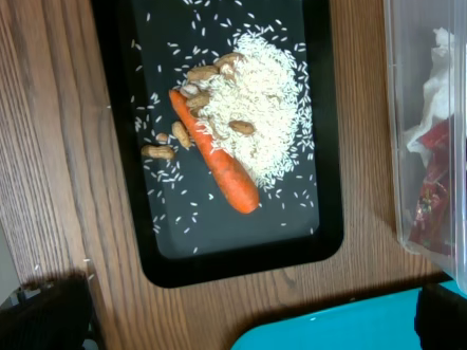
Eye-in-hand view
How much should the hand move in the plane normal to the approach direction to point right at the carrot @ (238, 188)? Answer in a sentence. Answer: It's 15 millimetres to the left and 76 millimetres down in the gripper's frame.
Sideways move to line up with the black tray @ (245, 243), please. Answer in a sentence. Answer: Lining my fingers up with the black tray @ (245, 243) takes a sideways move of 9 millimetres to the left.
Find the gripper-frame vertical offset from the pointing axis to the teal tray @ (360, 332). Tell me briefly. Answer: Move 263 millimetres down.
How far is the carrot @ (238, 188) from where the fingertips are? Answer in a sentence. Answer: The straight-line distance between the gripper tips and the carrot @ (238, 188) is 219 millimetres.
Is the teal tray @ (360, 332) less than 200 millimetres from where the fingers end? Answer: no
